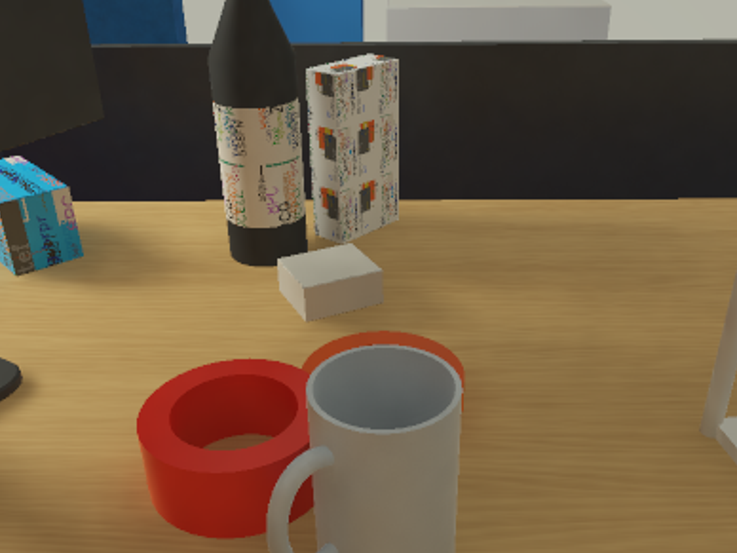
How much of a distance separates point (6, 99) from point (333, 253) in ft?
0.925

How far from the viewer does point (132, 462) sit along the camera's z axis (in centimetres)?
50.0

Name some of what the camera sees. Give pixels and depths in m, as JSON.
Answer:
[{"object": "box", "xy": [329, 282], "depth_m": 0.650}, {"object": "bottle", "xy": [255, 107], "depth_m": 0.684}, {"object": "mug", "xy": [377, 476], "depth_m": 0.356}]

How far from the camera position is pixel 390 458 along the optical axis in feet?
1.153

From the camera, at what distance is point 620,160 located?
1038 millimetres

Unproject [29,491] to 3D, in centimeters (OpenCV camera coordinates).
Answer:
(-20.6, 13.1, 47.8)

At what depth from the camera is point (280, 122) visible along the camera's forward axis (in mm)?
698

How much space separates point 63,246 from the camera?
0.763 m

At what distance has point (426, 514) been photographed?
1.226 ft

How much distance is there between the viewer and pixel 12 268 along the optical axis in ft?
2.440

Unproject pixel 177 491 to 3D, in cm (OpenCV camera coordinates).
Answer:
(-10.5, 11.8, 43.2)

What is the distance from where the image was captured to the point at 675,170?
1041mm

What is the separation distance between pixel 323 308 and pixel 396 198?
8.59 inches
